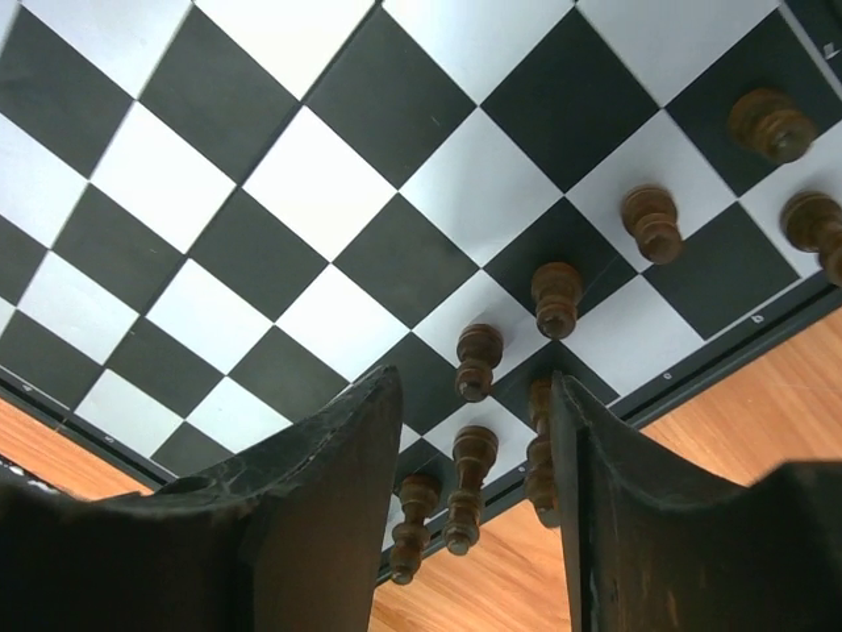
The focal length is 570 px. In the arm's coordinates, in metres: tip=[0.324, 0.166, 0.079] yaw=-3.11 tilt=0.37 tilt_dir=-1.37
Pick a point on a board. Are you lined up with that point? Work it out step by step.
Board: at (270, 187)
Going straight down, the gripper lands at: (488, 300)
Offset right in the picture ≈ -0.067 m
Offset up in the picture ≈ 0.038 m
Picture right, in the arm's axes = (cos(yaw), sin(yaw)) = (cos(-3.11), sin(-3.11)) = (-1.000, -0.032)
Picture up, in the arm's axes = (-sin(yaw), cos(yaw)) = (0.032, -1.000)
Move = offset right × picture right + offset up × picture up = -0.067 × (-1.000, -0.032) + 0.038 × (0.032, -1.000) = (0.068, -0.036) m
Goal = tip + move = (0.324, 0.166) + (0.068, -0.036) = (0.392, 0.130) m
Length of the move = √(0.068² + (-0.036)²) = 0.077 m
Lined up (within 0.02 m)? 0.077 ≥ 0.02, so no
